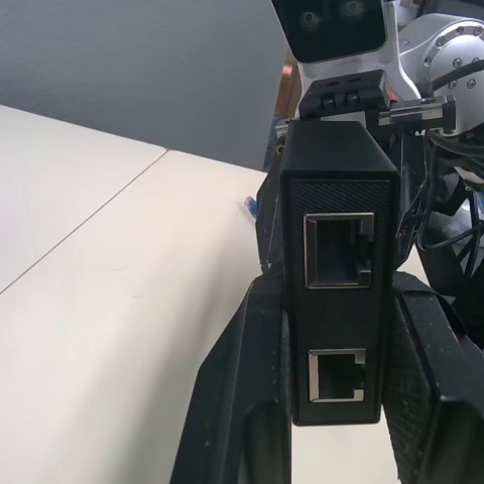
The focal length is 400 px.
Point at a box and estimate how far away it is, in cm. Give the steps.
Pixel: (338, 293)
Edge pixels: (284, 272), (391, 275)
Size in pixels = √((391 - 284)² + (275 - 272)²) = 107 px
True size ≈ 2.0 cm
Depth = focal length · true size / size in pixels = 400 · 2.0 / 107 = 7.5 cm
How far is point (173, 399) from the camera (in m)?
0.268
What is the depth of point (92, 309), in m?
0.317
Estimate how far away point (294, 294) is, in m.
0.076
